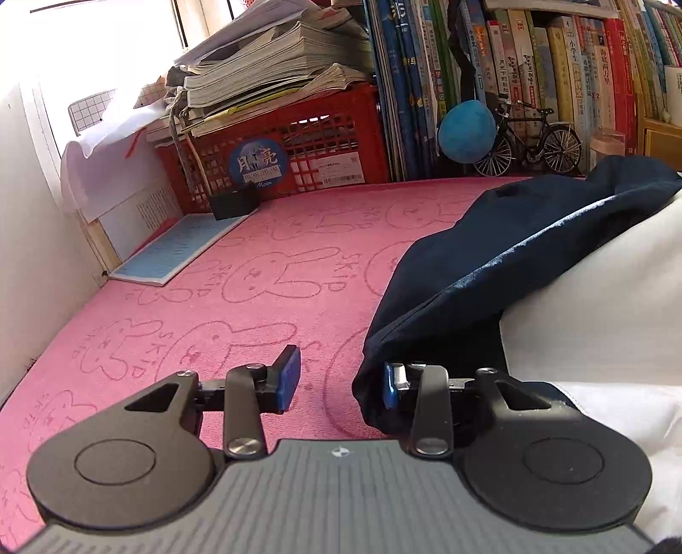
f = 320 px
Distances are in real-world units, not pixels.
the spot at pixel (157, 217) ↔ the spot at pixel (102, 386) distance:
34.8 centimeters
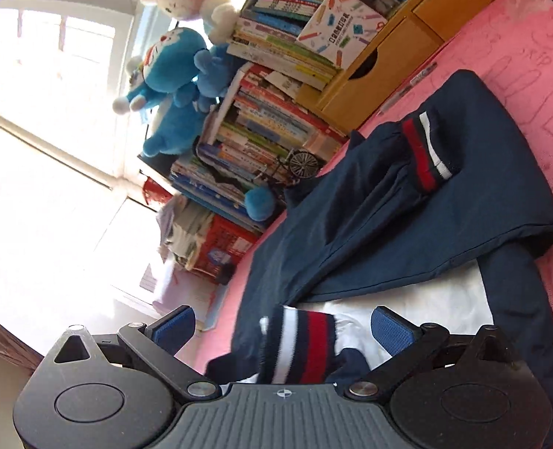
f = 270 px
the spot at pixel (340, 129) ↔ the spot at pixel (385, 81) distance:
14.1 centimeters
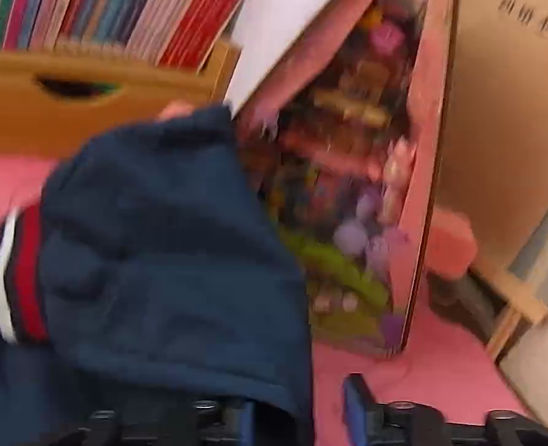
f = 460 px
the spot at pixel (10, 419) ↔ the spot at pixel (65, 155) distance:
23.5 centimeters
